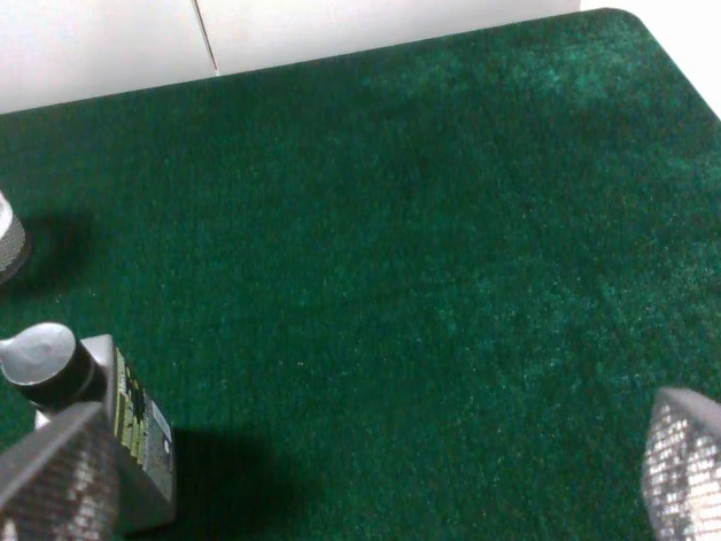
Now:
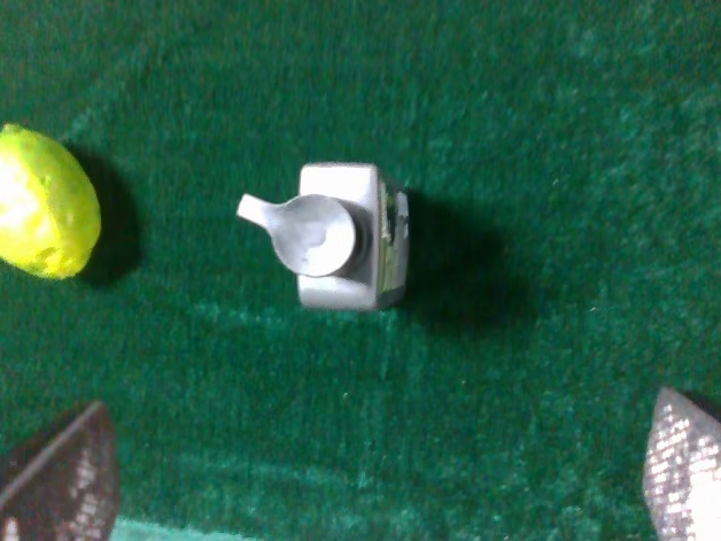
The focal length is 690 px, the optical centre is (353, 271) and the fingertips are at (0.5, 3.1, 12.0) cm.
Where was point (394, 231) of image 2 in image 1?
[141, 413]
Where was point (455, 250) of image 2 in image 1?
[221, 470]
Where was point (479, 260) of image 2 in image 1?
[244, 471]
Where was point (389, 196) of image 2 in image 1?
[133, 378]
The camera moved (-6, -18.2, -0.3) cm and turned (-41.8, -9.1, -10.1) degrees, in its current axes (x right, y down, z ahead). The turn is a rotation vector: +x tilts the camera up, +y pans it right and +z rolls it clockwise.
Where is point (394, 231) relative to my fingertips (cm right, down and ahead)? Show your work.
In image 1: (141, 413)
Lens distortion: small
Without the rotation = (141, 413) rotated by (41.8, 9.1, 10.1) degrees = (264, -161)
Shift in y = -161 - 231 = -392 px
Pixels from centre = -161 - 271 = -432 px
Depth = (focal length · move down - pixels from centre · move ahead) / shift = (690 · (-18.2) - (-432) · (-0.3)) / (-392) = (-12558 - 129.6) / (-392) = -12687.6 / (-392) = 32.4 cm
Right of the camera = (x - centre x) · depth / focal length = (394 - 353) · 32.4 / 690 = 1.9 cm
Down from the camera = (y - centre y) · depth / focal length = (231 - 271) · 32.4 / 690 = -1.9 cm
Offset = (right, down, depth) - fingertips = (1.9, -1.9, 32.4) - (0.5, 3.1, 12.0) = (1.4, -5.0, 20.4) cm
Between the fingers? no
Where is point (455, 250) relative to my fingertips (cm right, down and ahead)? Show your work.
In image 1: (221, 470)
Lens distortion: small
Without the rotation = (221, 470) rotated by (41.8, 9.1, 10.1) degrees = (345, -77)
Shift in y = -77 - 250 = -327 px
Pixels from centre = -77 - 271 = -348 px
Depth = (focal length · move down - pixels from centre · move ahead) / shift = (690 · (-18.2) - (-348) · (-0.3)) / (-327) = (-12558 - 104.4) / (-327) = -12662.4 / (-327) = 38.7 cm
Right of the camera = (x - centre x) · depth / focal length = (455 - 353) · 38.7 / 690 = 5.7 cm
Down from the camera = (y - centre y) · depth / focal length = (250 - 271) · 38.7 / 690 = -1.2 cm
Offset = (right, down, depth) - fingertips = (5.7, -1.2, 38.7) - (0.5, 3.1, 12.0) = (5.2, -4.3, 26.7) cm
Between the fingers? no
